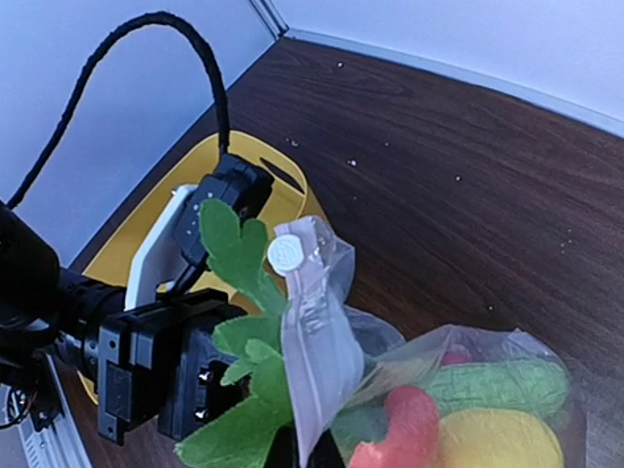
Q: What's the distance from my viewpoint to pixel (563, 223)? Use cm. Answer in JSON.
A: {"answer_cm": 39.0}
Q: Is it pixel (582, 236) or pixel (618, 425) that's closer to the camera? Answer in JSON.
A: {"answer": "pixel (618, 425)"}
Q: Compare the depth of pixel (517, 297) and pixel (586, 450). Which is farther? Answer in JSON.
A: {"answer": "pixel (517, 297)"}
Q: Along the viewing direction, how far away is pixel (54, 66)? Use cm. Answer in JSON.
A: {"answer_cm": 61.8}
Q: how far away is pixel (511, 7) from the camera in this shot
Use cm. Answer in JSON.
A: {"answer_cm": 41.6}
Q: What is the direct line distance between pixel (54, 66) and pixel (563, 223)? Use cm. Answer in JSON.
A: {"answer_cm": 75.7}
